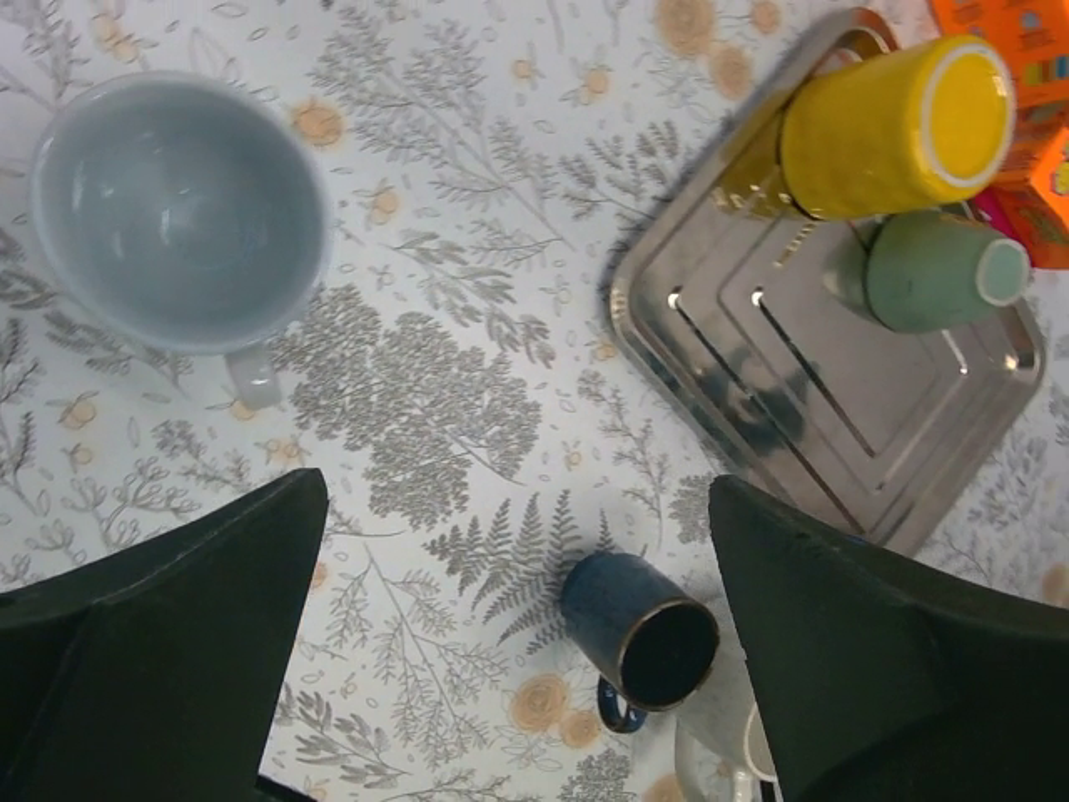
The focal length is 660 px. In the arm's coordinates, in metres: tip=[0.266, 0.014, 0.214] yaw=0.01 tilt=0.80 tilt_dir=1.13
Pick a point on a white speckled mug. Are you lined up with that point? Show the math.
White speckled mug: at (179, 209)
Spot straight below the gripper: (357, 378)
Offset right in the picture ≈ -0.074 m
Offset up in the picture ≈ 0.078 m
Picture right, in the arm's axes = (cos(yaw), sin(yaw)) = (cos(0.01), sin(0.01)) = (1.000, 0.010)
Picture up, in the arm's axes = (-sin(yaw), cos(yaw)) = (-0.010, 1.000)
Move = offset right × picture right + offset up × picture up = -0.074 × (1.000, 0.010) + 0.078 × (-0.010, 1.000) = (-0.075, 0.077) m
Target = tip + move = (0.266, 0.014) + (-0.075, 0.077) = (0.191, 0.091) m
Length of the move = √((-0.075)² + 0.077²) = 0.107 m
Lined up (within 0.02 m)? 0.107 ≥ 0.02, so no
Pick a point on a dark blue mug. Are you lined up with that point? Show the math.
Dark blue mug: at (658, 639)
Spot straight below the gripper: (357, 378)
Offset right in the picture ≈ 0.155 m
Offset up in the picture ≈ -0.155 m
Picture right, in the arm's axes = (cos(yaw), sin(yaw)) = (cos(0.01), sin(0.01)) = (1.000, 0.010)
Picture up, in the arm's axes = (-sin(yaw), cos(yaw)) = (-0.010, 1.000)
Move = offset right × picture right + offset up × picture up = 0.155 × (1.000, 0.010) + (-0.155) × (-0.010, 1.000) = (0.157, -0.153) m
Target = tip + move = (0.266, 0.014) + (0.157, -0.153) = (0.423, -0.139) m
Length of the move = √(0.157² + (-0.153)²) = 0.219 m
Lined up (within 0.02 m)? 0.219 ≥ 0.02, so no
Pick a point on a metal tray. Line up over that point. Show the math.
Metal tray: at (862, 421)
Spot straight below the gripper: (357, 378)
Offset right in the picture ≈ 0.354 m
Offset up in the picture ≈ -0.050 m
Picture right, in the arm's axes = (cos(yaw), sin(yaw)) = (cos(0.01), sin(0.01)) = (1.000, 0.010)
Picture up, in the arm's axes = (-sin(yaw), cos(yaw)) = (-0.010, 1.000)
Move = offset right × picture right + offset up × picture up = 0.354 × (1.000, 0.010) + (-0.050) × (-0.010, 1.000) = (0.354, -0.046) m
Target = tip + move = (0.266, 0.014) + (0.354, -0.046) = (0.620, -0.032) m
Length of the move = √(0.354² + (-0.046)²) = 0.357 m
Lined up before moving (within 0.02 m)? 0.357 ≥ 0.02, so no
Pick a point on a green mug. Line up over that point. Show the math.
Green mug: at (941, 271)
Spot straight below the gripper: (357, 378)
Offset right in the picture ≈ 0.353 m
Offset up in the picture ≈ 0.055 m
Picture right, in the arm's axes = (cos(yaw), sin(yaw)) = (cos(0.01), sin(0.01)) = (1.000, 0.010)
Picture up, in the arm's axes = (-sin(yaw), cos(yaw)) = (-0.010, 1.000)
Move = offset right × picture right + offset up × picture up = 0.353 × (1.000, 0.010) + 0.055 × (-0.010, 1.000) = (0.352, 0.059) m
Target = tip + move = (0.266, 0.014) + (0.352, 0.059) = (0.618, 0.073) m
Length of the move = √(0.352² + 0.059²) = 0.357 m
Lined up before moving (within 0.02 m)? 0.357 ≥ 0.02, so no
